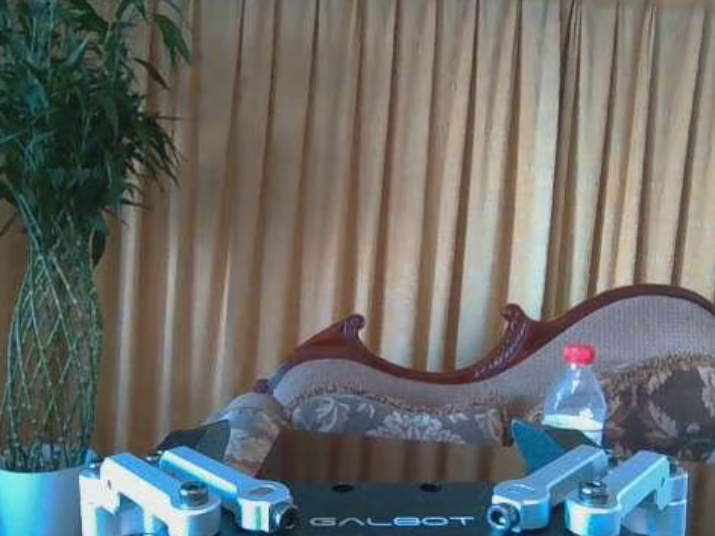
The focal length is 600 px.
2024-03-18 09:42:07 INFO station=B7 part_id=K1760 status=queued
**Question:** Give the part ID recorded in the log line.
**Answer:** The part ID is K1760.

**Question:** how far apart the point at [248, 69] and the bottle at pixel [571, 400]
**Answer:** 2.4 m.

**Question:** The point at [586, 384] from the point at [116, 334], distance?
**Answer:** 2.4 m.

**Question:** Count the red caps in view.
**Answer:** Just one.

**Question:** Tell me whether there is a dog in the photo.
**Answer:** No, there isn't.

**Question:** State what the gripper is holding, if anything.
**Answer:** The gripper doesn't appear to be holding anything.

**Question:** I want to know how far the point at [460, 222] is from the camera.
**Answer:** 2.7 m.

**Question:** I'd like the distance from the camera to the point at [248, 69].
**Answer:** 2.7 m.

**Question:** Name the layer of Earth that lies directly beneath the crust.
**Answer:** The mantle lies directly beneath Earth's crust.

